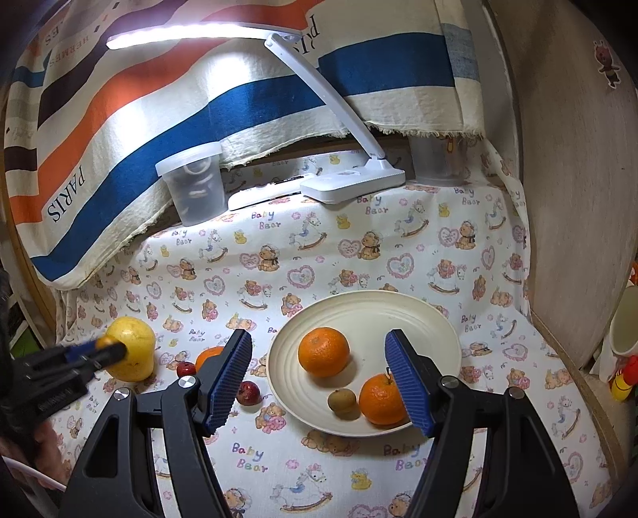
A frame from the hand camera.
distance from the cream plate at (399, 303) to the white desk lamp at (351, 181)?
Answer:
about 158 millimeters
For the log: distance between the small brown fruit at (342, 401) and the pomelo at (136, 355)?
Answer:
about 238 millimeters
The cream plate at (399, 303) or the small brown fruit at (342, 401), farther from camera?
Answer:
the cream plate
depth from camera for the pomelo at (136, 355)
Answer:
about 216 millimeters
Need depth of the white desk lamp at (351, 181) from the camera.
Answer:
about 273 millimeters
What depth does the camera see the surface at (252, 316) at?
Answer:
about 336 millimeters
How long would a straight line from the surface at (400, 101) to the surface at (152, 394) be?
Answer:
about 300 millimeters
